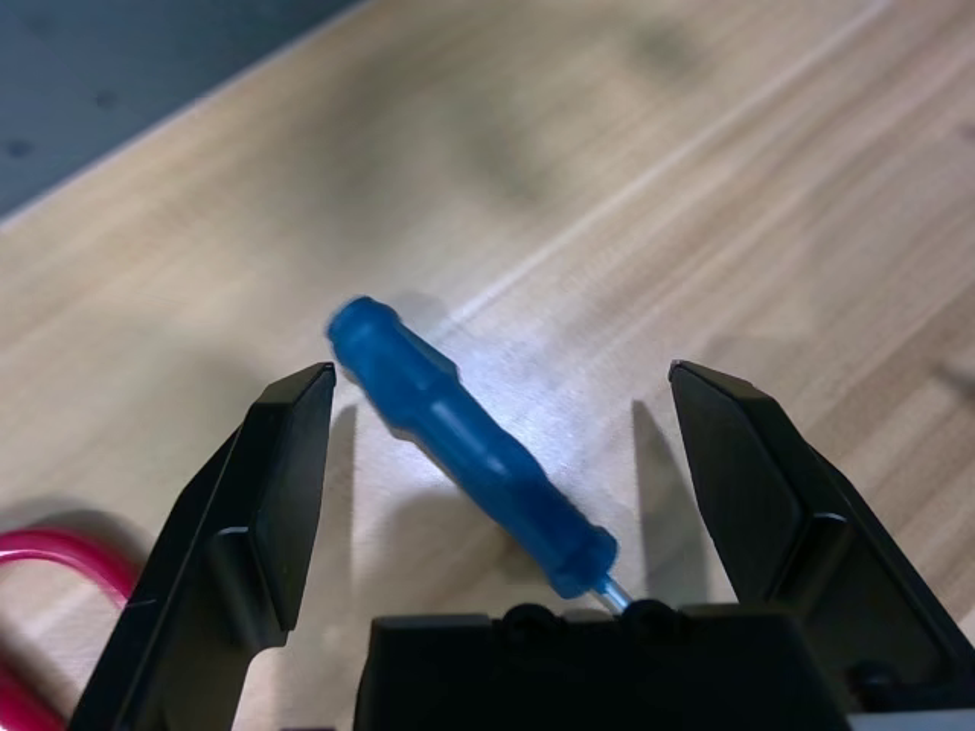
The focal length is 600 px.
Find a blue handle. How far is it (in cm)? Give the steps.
Pixel: (412, 381)
Opposite edges: (339, 312), (607, 580)
Apparent size = sqrt((607 - 339)**2 + (580 - 312)**2) = 379 px
Physical size ~ 9.3 cm
Distance = focal length * physical size / apparent size = 600 * 9.3 / 379 = 14.7 cm
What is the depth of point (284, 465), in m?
0.10
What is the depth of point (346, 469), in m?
0.16
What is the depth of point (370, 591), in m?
0.15
